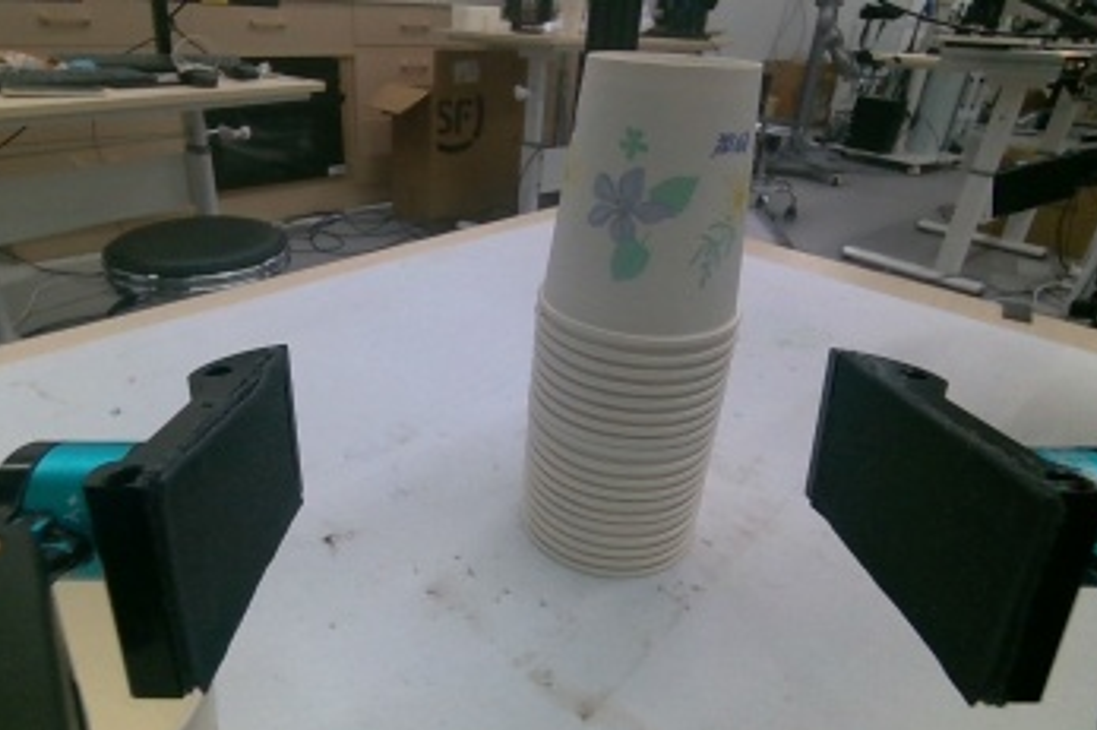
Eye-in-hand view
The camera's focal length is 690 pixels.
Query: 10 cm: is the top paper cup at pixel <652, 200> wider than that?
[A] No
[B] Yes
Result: [A]
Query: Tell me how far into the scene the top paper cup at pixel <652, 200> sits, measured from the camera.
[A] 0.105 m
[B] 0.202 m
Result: [B]
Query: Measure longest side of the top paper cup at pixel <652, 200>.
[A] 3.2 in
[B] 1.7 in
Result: [A]
